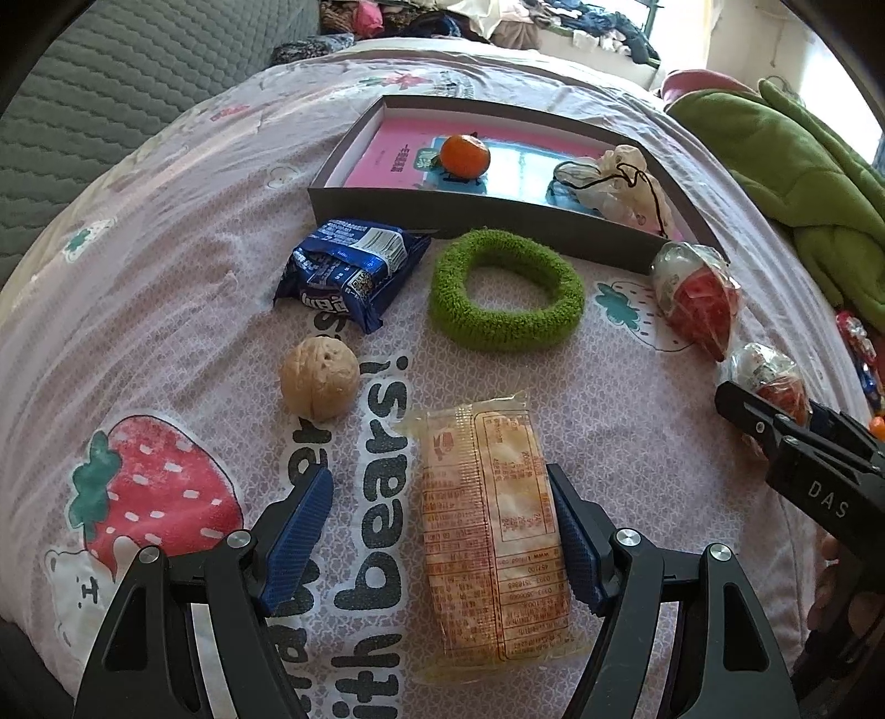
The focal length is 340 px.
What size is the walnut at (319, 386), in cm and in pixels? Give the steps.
Actual size: about 3.4 cm
Edge pixels: (319, 335), (319, 422)
Apparent size = 422 - 335 = 87 px
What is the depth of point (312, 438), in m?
0.128
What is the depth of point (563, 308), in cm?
13.9
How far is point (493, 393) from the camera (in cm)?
13.8
